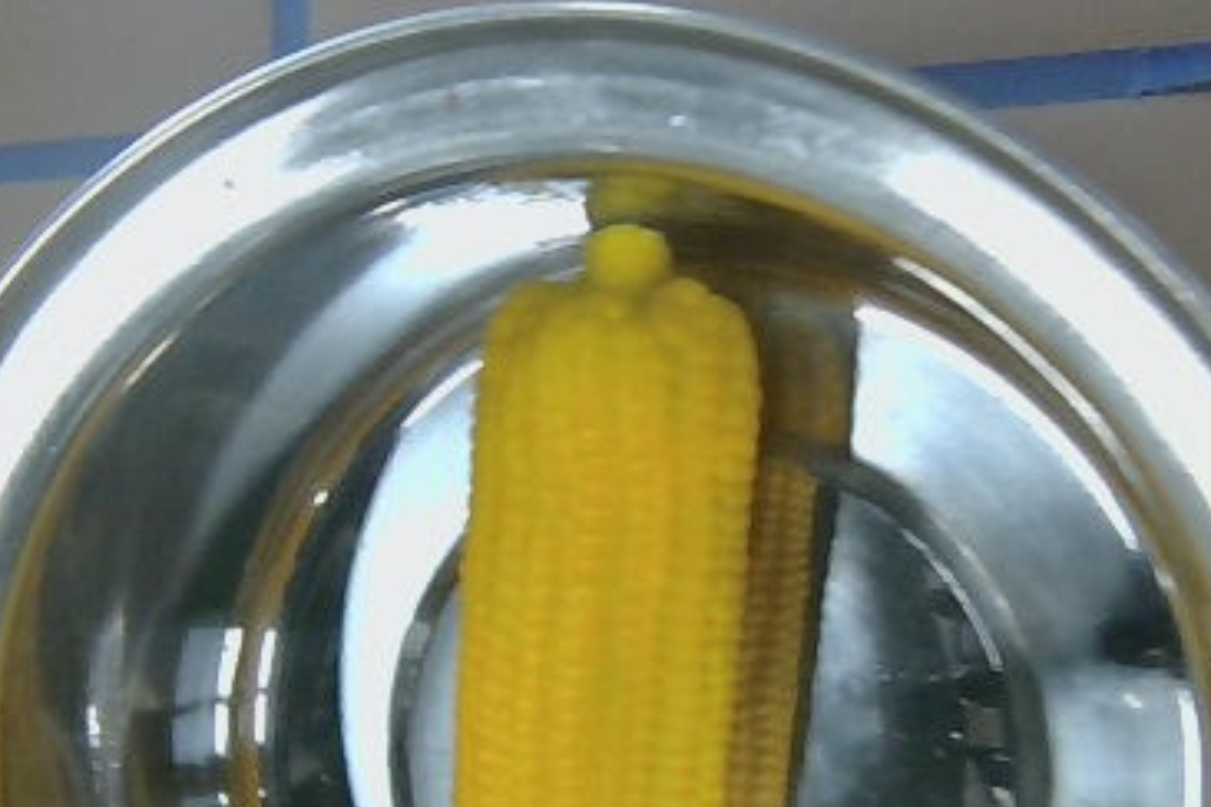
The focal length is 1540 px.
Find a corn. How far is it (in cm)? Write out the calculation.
Location: (613, 441)
Edges: (457, 744), (731, 766)
Span in the image = sqrt((731 - 457)**2 + (766 - 744)**2) = 275 px
Physical span ~ 4.8 cm
Distance = focal length * physical span / span in the image = 1540 * 4.8 / 275 = 26.9 cm
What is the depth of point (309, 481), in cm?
28.8
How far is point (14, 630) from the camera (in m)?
0.250
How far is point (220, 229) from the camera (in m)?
0.228
